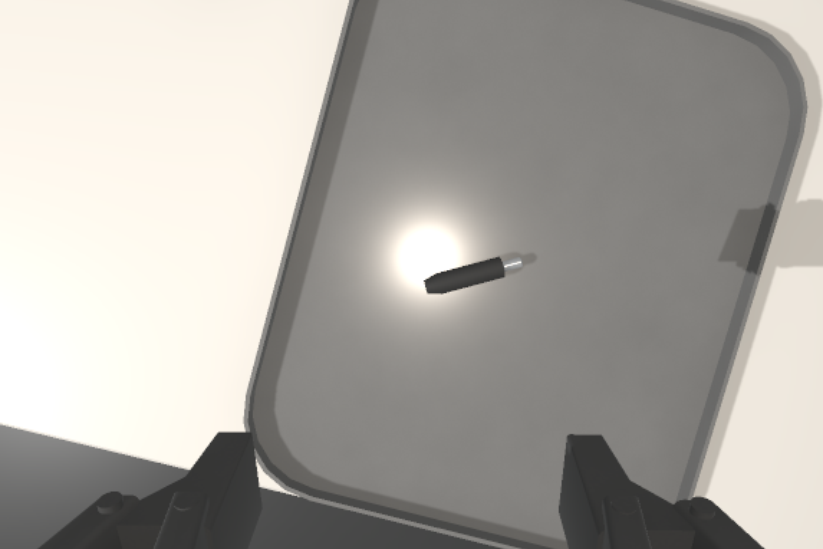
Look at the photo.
Aligning the TCP with the plug requires a shift to the right.
Along the gripper's pointing direction, the plug lies ahead of the fingertips by 17.4 cm.
The lateral offset of the tray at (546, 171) from the gripper fingertips is 6.6 cm to the right.
The vertical component of the tray's offset from the gripper axis, in the wrist image, is 3.0 cm up.
